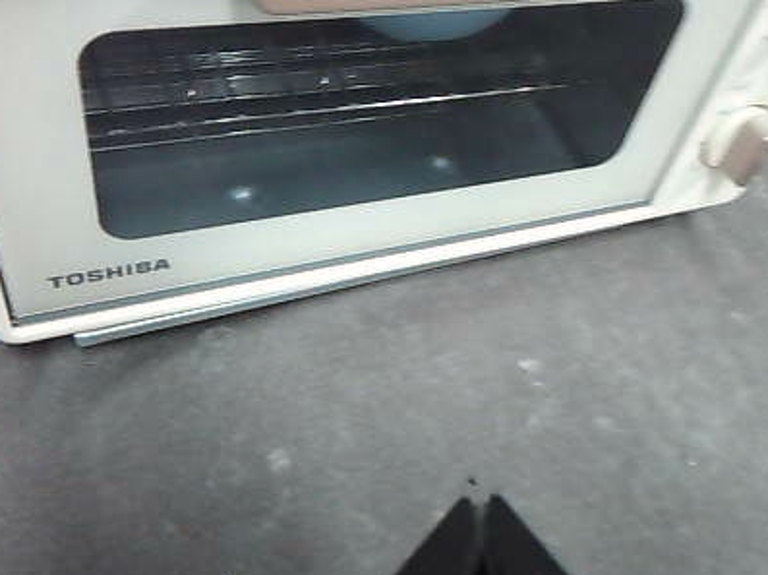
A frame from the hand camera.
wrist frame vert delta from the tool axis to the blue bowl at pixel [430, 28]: 2.2 inches up.
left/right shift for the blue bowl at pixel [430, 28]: 0.7 inches to the left.
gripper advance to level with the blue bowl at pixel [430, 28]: 8.3 inches.
